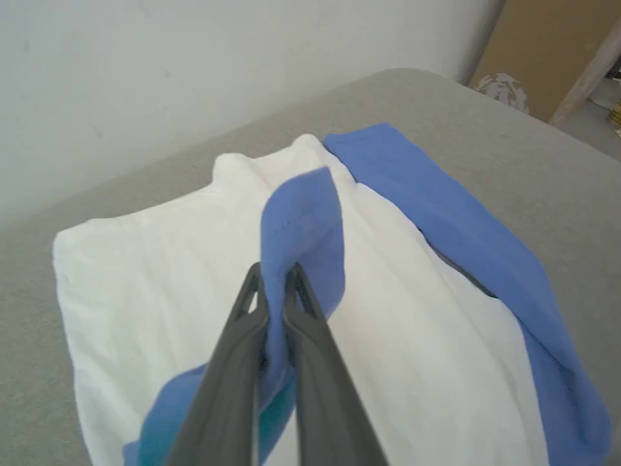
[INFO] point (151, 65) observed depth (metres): 0.411
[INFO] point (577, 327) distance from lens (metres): 0.281
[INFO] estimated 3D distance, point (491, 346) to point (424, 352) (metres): 0.055
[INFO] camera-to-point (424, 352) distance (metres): 0.244
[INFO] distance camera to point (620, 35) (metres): 0.795
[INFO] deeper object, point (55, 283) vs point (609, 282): point (609, 282)
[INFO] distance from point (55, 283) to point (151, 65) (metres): 0.312
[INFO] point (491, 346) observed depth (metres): 0.253
